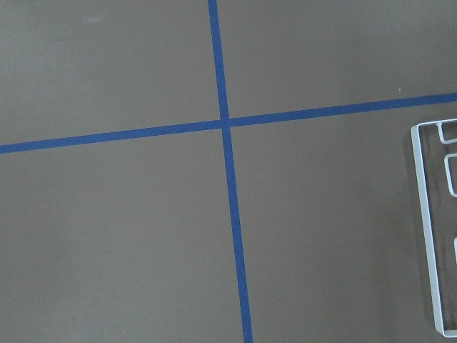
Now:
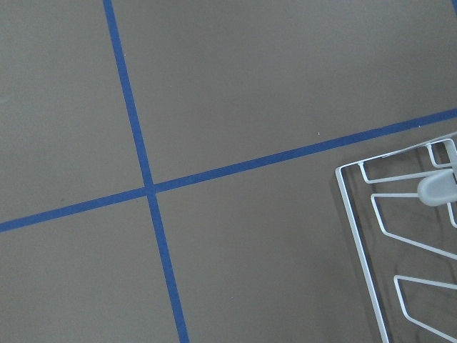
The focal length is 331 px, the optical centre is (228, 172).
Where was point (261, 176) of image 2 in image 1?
[336, 124]
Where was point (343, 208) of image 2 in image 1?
[413, 166]
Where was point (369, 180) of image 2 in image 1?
[445, 140]
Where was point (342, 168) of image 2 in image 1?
[419, 126]
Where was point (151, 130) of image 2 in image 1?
[233, 66]
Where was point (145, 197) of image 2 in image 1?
[219, 129]
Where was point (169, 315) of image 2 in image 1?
[229, 242]
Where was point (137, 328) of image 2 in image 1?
[198, 250]
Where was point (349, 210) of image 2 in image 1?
[420, 168]
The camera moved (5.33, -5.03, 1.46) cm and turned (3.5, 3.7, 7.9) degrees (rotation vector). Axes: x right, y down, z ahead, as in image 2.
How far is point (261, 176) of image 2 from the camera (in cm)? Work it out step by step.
In image 1: (336, 124)
Lens distortion: small
With the camera's turn undone = (336, 124) rotated by (-3.5, -3.7, -7.9) degrees = (306, 133)
Shift in x = 306 − 261 = 45 px
Pixels from centre = 306 − 228 = 78 px
Depth = (focal length × move right − pixels from centre × move ahead) ÷ shift = (331 × 5.33 − 78 × 1.46) ÷ 45 = (1764.23 − 113.88) ÷ 45 = 1650.35 ÷ 45 = 36.7 cm
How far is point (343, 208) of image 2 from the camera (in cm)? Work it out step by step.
In image 1: (413, 166)
Lens distortion: small
With the camera's turn undone = (413, 166) rotated by (-3.5, -3.7, -7.9) degrees = (385, 163)
Shift in y = 163 − 208 = -45 px
Pixels from centre = 163 − 172 = -9 px
Depth = (focal length × move down − pixels from centre × move ahead) ÷ shift = (331 × (-5.03) − (-9) × 1.46) ÷ (-45) = (-1664.93 − (-13.14)) ÷ (-45) = -1651.79 ÷ (-45) = 36.7 cm
